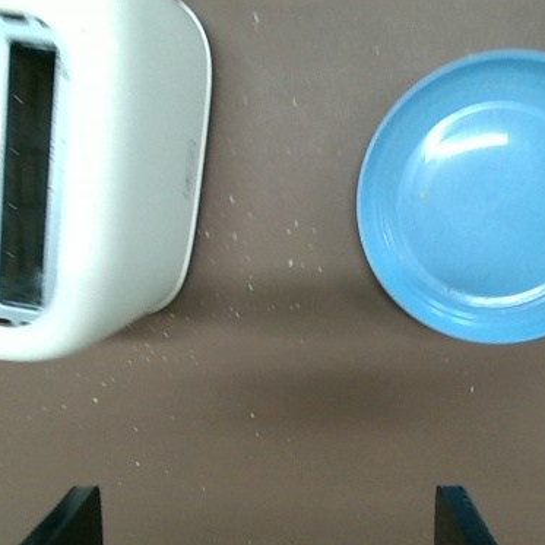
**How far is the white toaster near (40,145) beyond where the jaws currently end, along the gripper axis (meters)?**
0.147 m.

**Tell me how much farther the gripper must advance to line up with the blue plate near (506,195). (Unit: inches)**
9.8 in.

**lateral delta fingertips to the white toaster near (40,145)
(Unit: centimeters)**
13.2 cm to the left.

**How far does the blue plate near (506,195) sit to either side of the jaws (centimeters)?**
15.3 cm to the right.

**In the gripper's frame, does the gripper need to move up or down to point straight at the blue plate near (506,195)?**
Up.

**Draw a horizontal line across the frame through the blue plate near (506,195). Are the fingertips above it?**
No.

